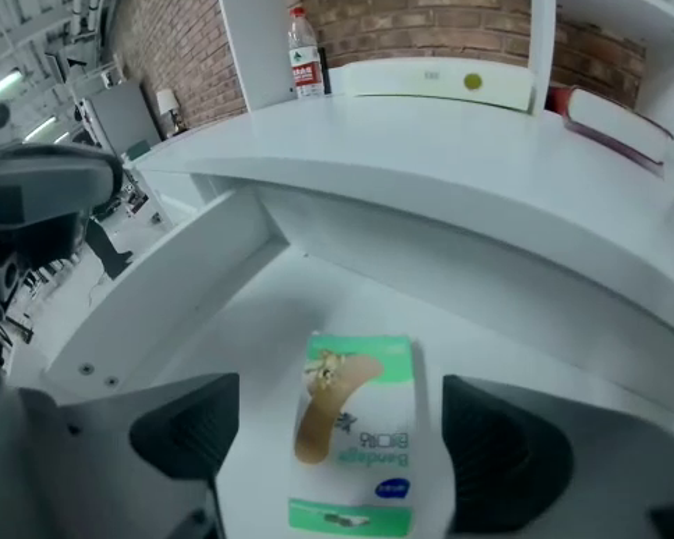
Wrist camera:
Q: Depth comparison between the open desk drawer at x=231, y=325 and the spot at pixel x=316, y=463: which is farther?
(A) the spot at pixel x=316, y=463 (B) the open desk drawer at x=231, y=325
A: (B)
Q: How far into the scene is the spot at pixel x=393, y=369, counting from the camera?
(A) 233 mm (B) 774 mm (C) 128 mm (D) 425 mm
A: (C)
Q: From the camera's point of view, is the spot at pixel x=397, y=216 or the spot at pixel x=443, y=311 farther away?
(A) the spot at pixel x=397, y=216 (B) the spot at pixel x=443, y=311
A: (B)
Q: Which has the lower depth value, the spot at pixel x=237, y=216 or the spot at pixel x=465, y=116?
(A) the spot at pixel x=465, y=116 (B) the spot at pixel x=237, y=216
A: (A)
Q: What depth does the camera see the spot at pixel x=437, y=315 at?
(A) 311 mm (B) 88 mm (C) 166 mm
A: (C)
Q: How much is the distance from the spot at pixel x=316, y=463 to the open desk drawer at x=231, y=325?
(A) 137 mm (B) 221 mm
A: (A)
